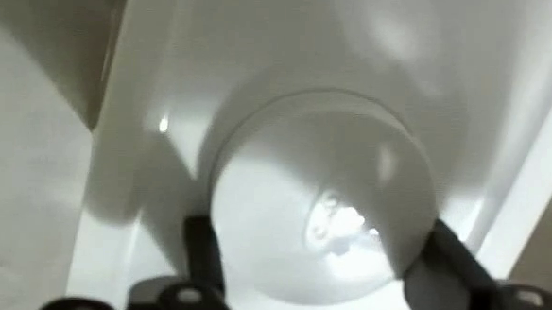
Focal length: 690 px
From where this photo was taken, how far away is the round raised knob at (x=326, y=189)? Use a full sentence.
The range from the camera to the round raised knob at (x=326, y=189) is 16 cm.
Find out if the surface at (x=95, y=21) is farther than 40 cm from the camera
no
what is distance of the surface at (x=364, y=154) to the camera
Use a full sentence.
From the lens, the surface at (x=364, y=154) is about 16 cm away.
In this image, which is closer: the surface at (x=283, y=178) or the surface at (x=87, y=39)? Use a full sentence.
In the depth comparison of the surface at (x=283, y=178) and the surface at (x=87, y=39), the closer one is the surface at (x=283, y=178).
